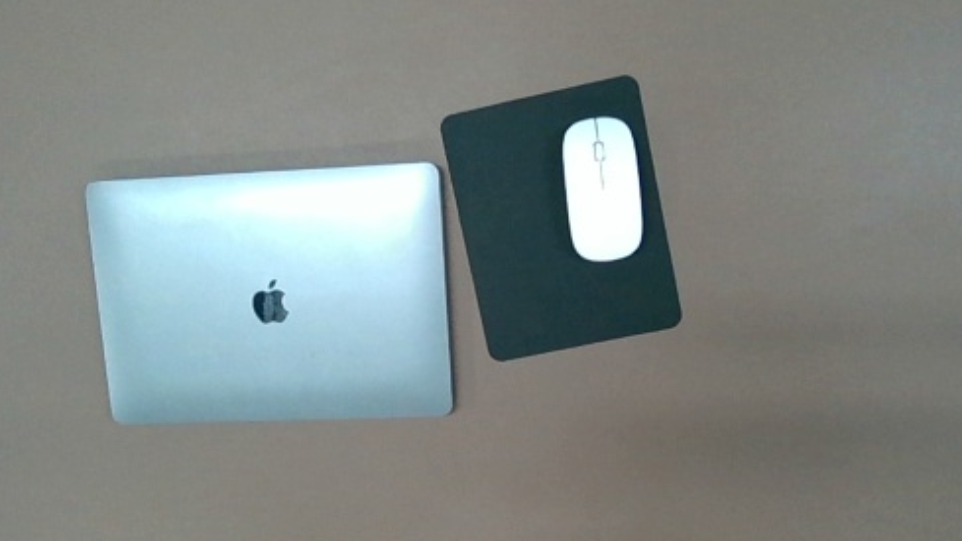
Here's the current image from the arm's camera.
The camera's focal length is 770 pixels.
Which of the white mouse near 599,152 or the laptop near 266,296 could be slid left, as the camera sees it, without getting any closer to the other?
Answer: the laptop
If a lid made to fit the white mouse near 599,152 were put over the laptop near 266,296, would it be too small?
Answer: yes
If a sheet were pulled sideways across the picture so it covered the white mouse near 599,152 before the laptop near 266,296, which side would it come from, left or right?
Answer: right
If the photo is rotated 90 degrees clockwise, which ends up farther left: the laptop near 266,296 or the white mouse near 599,152?
Answer: the laptop
If this image loads line by line from the bottom up, which of the laptop near 266,296 or the white mouse near 599,152 appears on screen first?
Answer: the laptop
Held up at the same distance, which would hide a smaller area of the wall behind it, the laptop near 266,296 or the white mouse near 599,152?
Answer: the white mouse
